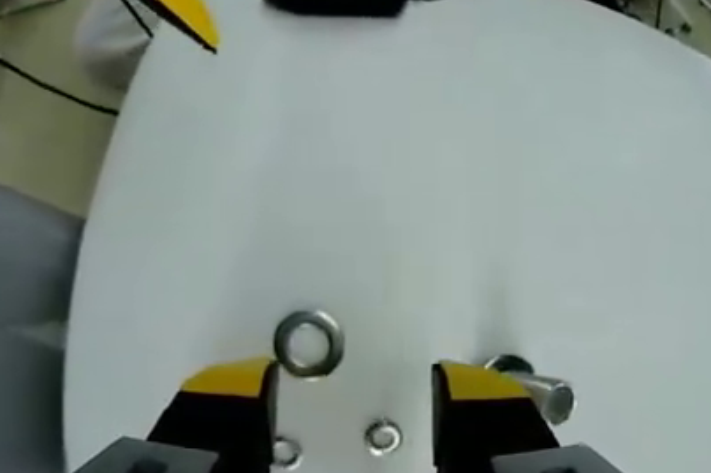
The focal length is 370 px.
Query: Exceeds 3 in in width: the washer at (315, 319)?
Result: No.
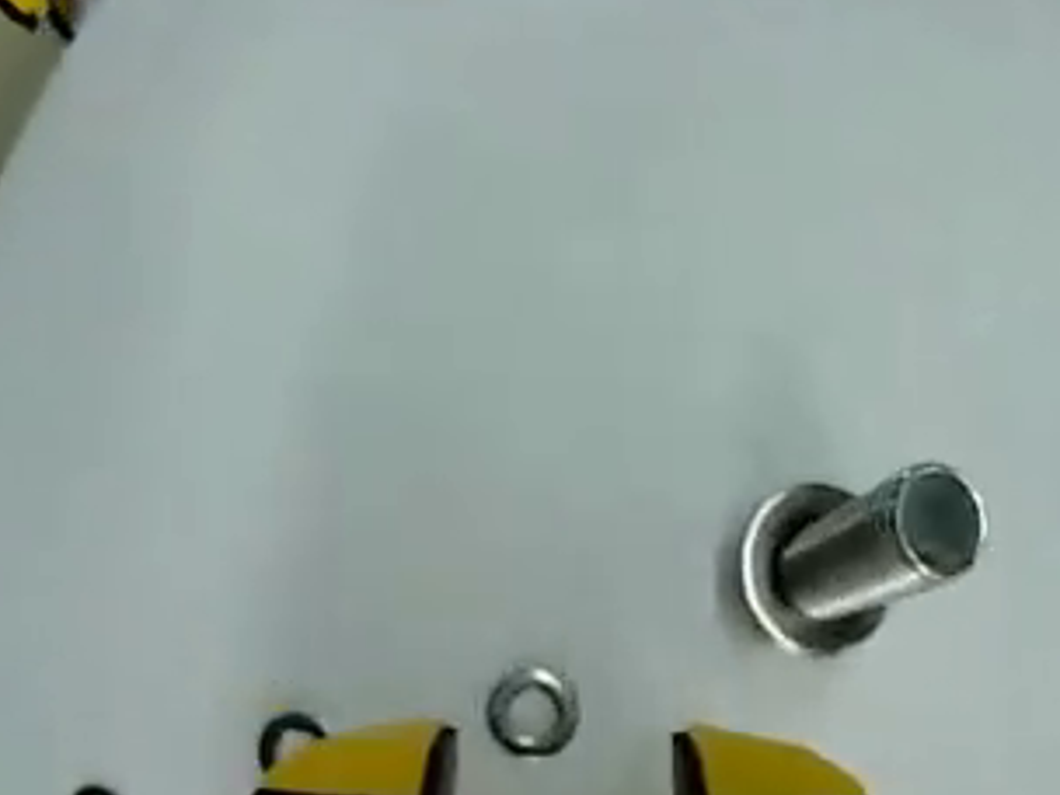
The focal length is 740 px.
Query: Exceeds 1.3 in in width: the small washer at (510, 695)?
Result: No.
